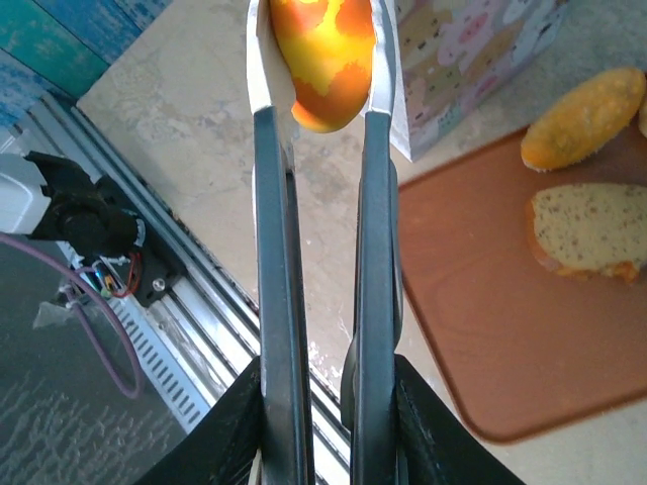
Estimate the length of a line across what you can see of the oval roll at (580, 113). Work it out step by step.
Real size ≈ 5.8 cm
Opposite edges: (564, 94), (604, 143)
Size in the image = √((604 - 564)² + (143 - 94)²) = 63 px
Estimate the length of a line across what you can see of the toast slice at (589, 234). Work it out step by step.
Real size ≈ 8.2 cm
Opposite edges: (589, 183), (589, 270)
Size in the image = 270 - 183 = 87 px
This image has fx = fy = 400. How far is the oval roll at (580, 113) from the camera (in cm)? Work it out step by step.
Distance = focal length · real size / size in the image = 400 · 5.8 / 63 = 36.8 cm
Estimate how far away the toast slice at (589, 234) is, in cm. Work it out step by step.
Distance = focal length · real size / size in the image = 400 · 8.2 / 87 = 37.7 cm
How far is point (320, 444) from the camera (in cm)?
39.9
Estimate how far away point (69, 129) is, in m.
0.598
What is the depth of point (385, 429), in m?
0.075
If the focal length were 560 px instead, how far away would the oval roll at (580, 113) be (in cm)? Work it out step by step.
Distance = focal length · real size / size in the image = 560 · 5.8 / 63 = 51.6 cm
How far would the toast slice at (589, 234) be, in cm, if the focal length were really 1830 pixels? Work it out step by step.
Distance = focal length · real size / size in the image = 1830 · 8.2 / 87 = 172.5 cm
